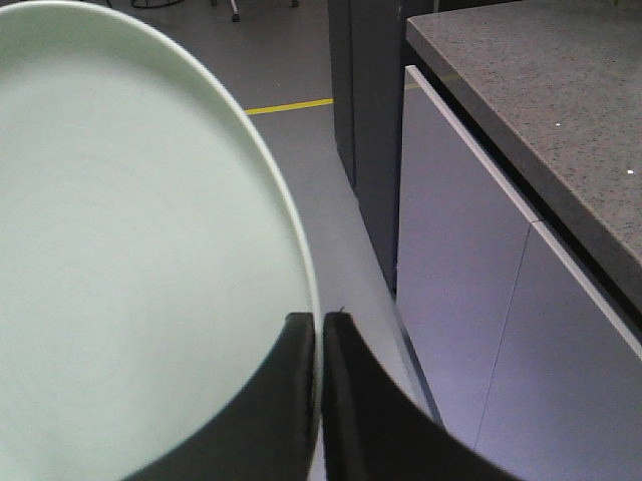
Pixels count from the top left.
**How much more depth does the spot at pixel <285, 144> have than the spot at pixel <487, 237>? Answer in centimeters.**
152.8

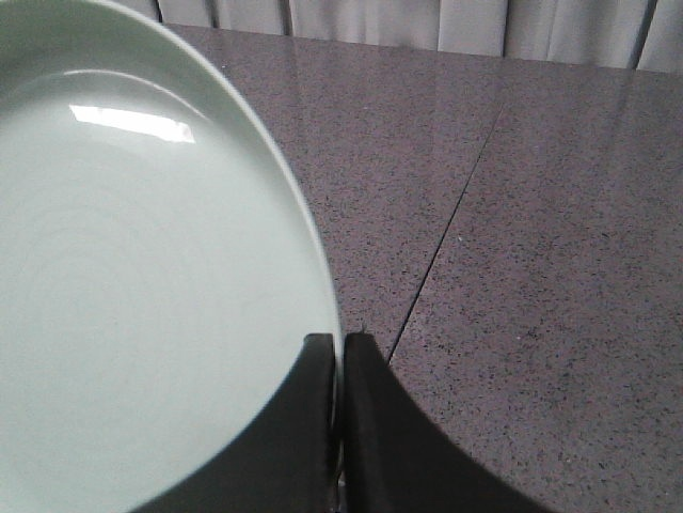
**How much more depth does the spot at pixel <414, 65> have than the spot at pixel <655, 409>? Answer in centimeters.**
41.2

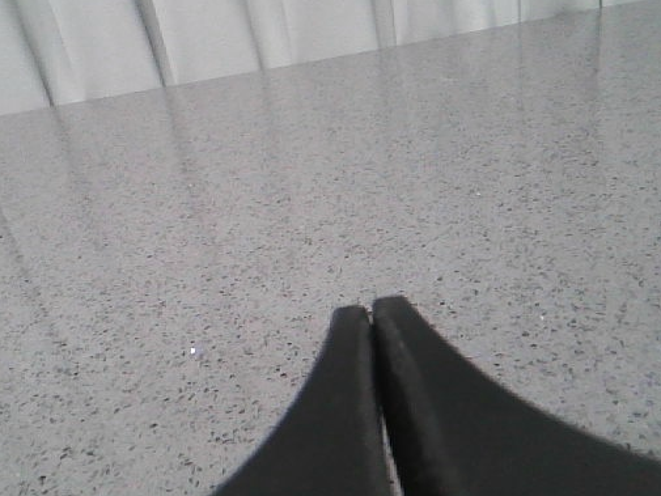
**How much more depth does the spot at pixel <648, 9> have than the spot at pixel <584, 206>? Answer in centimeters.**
33.1

